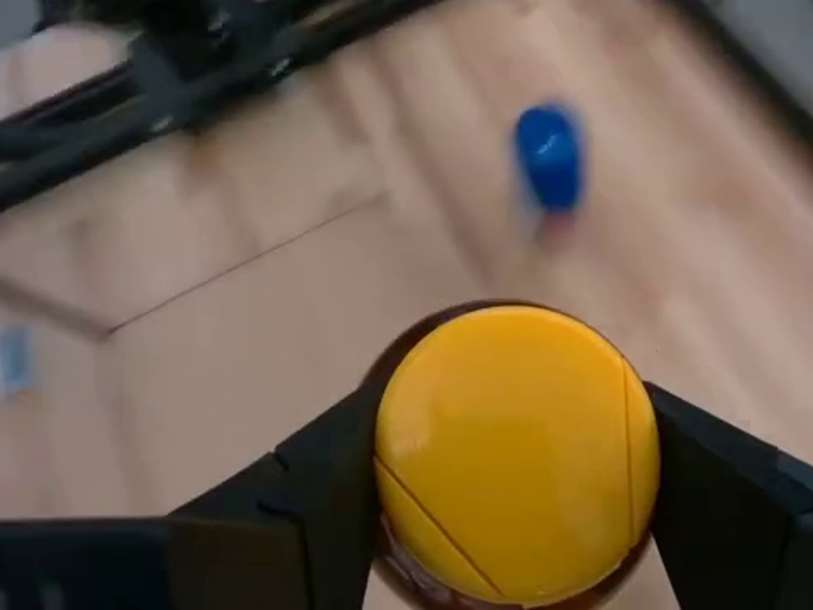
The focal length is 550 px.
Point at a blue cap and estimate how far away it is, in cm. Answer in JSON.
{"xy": [546, 134], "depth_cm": 31.6}
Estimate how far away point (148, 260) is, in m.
0.425
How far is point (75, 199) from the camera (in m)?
0.454
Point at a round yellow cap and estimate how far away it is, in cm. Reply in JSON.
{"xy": [520, 463], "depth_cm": 8.2}
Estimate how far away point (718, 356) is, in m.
0.351
